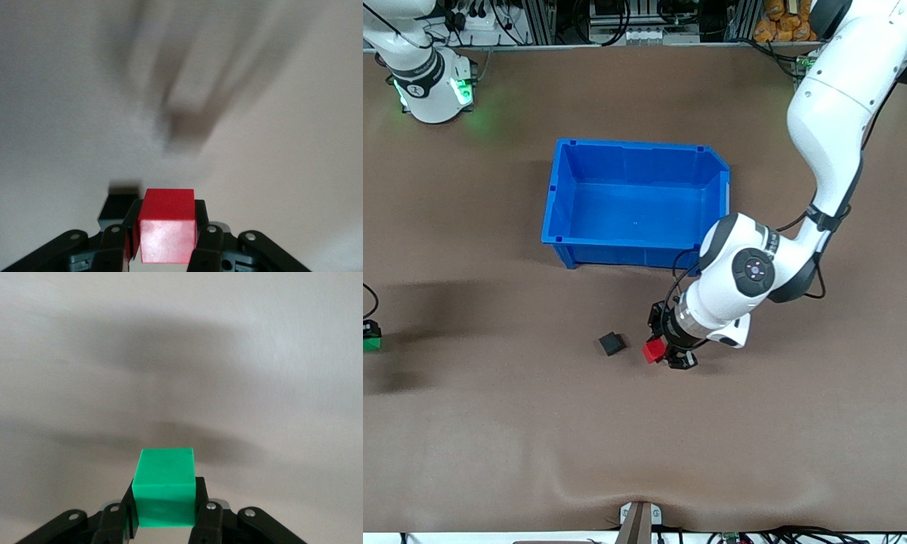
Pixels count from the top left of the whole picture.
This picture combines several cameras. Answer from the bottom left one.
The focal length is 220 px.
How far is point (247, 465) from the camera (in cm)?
19.7
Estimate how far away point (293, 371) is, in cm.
16.9
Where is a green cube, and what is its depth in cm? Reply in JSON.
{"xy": [165, 494], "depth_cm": 12.3}
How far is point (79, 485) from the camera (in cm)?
22.9
